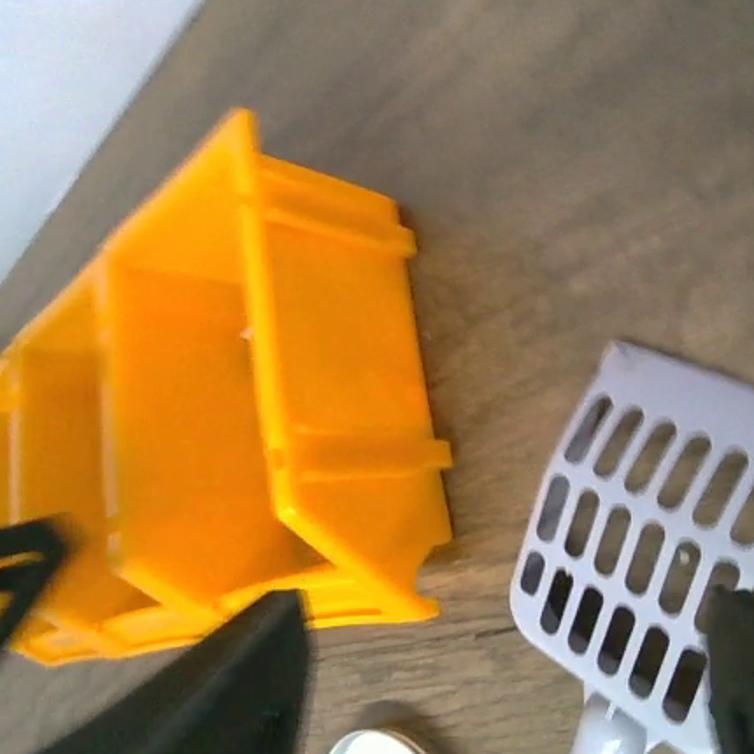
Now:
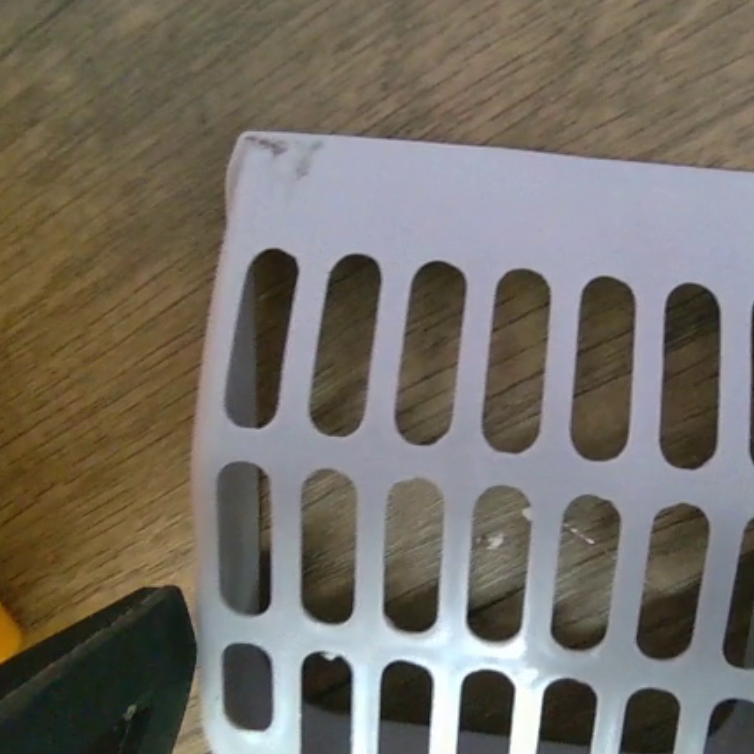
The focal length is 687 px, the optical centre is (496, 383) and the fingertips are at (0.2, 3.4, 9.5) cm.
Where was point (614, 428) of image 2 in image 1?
[715, 516]
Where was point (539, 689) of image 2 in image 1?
[645, 626]
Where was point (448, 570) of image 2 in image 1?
[624, 551]
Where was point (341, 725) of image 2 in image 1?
[561, 607]
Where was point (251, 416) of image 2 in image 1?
[573, 458]
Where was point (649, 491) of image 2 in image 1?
[717, 549]
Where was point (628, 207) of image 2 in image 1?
[753, 414]
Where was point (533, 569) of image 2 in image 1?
[659, 566]
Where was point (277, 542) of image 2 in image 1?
[564, 514]
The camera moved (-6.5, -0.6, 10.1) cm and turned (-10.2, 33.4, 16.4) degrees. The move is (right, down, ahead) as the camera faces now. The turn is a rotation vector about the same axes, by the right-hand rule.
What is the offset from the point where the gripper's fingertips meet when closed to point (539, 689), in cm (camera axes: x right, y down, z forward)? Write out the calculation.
In image 1: (645, 626)
Lens distortion: small
With the camera's turn undone = (645, 626) rotated by (10.2, -33.4, -16.4) degrees = (283, 505)
Parallax in x = 283 - 539 = -256 px
Pixels from centre = 283 - 496 = -213 px
Depth = (focal length · move right - pixels from centre · move ahead) / parallax = (687 · (-6.5) - (-213) · 10.1) / (-256) = (-4465.5 - (-2151.3)) / (-256) = -2314.2 / (-256) = 9.0 cm
Right of the camera = (x - centre x) · depth / focal length = (539 - 496) · 9.0 / 687 = 0.6 cm
Down from the camera = (y - centre y) · depth / focal length = (689 - 383) · 9.0 / 687 = 4.0 cm
From the fingertips = (right, down, depth) - fingertips = (0.6, 4.0, 9.0) - (0.2, 3.4, 9.5) = (0.4, 0.6, -0.5) cm
Is that point where the fingertips would close? yes
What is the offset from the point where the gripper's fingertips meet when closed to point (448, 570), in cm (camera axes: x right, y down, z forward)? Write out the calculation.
In image 1: (624, 551)
Lens distortion: small
With the camera's turn undone = (624, 551) rotated by (10.2, -33.4, -16.4) degrees = (241, 445)
Parallax in x = 241 - 448 = -207 px
Pixels from centre = 241 - 496 = -255 px
Depth = (focal length · move right - pixels from centre · move ahead) / parallax = (687 · (-6.5) - (-255) · 10.1) / (-207) = (-4465.5 - (-2575.5)) / (-207) = -1890 / (-207) = 9.1 cm
Right of the camera = (x - centre x) · depth / focal length = (448 - 496) · 9.1 / 687 = -0.6 cm
Down from the camera = (y - centre y) · depth / focal length = (570 - 383) · 9.1 / 687 = 2.5 cm
From the fingertips = (right, down, depth) - fingertips = (-0.6, 2.5, 9.1) - (0.2, 3.4, 9.5) = (-0.8, -0.9, -0.4) cm
Is that point where the fingertips would close? maybe
